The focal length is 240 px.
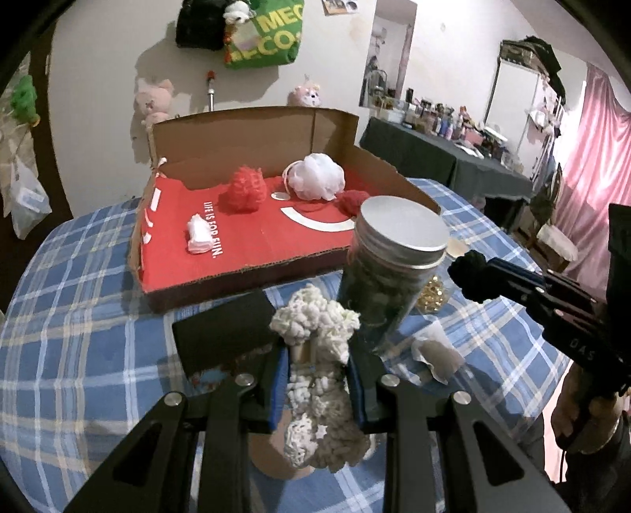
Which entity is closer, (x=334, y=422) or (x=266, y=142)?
(x=334, y=422)

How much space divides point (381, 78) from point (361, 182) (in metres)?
1.191

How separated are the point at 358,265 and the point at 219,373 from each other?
0.104 m

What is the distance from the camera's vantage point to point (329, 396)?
3.55 inches

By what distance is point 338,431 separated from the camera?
79mm

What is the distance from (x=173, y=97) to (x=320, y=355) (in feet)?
4.173

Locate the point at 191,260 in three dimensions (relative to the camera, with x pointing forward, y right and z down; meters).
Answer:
(0.250, -0.142, -0.015)

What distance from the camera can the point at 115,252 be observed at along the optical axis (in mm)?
249

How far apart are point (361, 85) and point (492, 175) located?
2.851 ft

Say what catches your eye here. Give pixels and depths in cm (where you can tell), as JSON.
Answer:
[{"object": "white bath pouf", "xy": [318, 182], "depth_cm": 34.6}, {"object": "pale crumpled pouch", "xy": [436, 353], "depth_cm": 20.6}, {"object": "dark box", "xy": [225, 328], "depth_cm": 13.4}, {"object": "metal lid", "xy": [404, 225], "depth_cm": 12.5}, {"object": "open cardboard box", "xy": [245, 261]}, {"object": "red mesh puff", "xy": [245, 190]}]

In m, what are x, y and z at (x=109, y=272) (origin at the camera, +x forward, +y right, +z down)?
(0.223, -0.263, -0.001)

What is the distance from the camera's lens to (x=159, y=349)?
0.570 feet

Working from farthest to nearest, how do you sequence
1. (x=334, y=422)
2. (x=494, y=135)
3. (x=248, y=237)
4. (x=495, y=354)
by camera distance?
(x=494, y=135)
(x=248, y=237)
(x=495, y=354)
(x=334, y=422)

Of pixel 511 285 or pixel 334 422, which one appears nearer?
pixel 334 422

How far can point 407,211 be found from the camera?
13.7 cm

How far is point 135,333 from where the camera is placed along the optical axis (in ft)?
0.586

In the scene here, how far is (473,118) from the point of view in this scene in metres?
1.393

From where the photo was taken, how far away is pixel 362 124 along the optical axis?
4.051ft
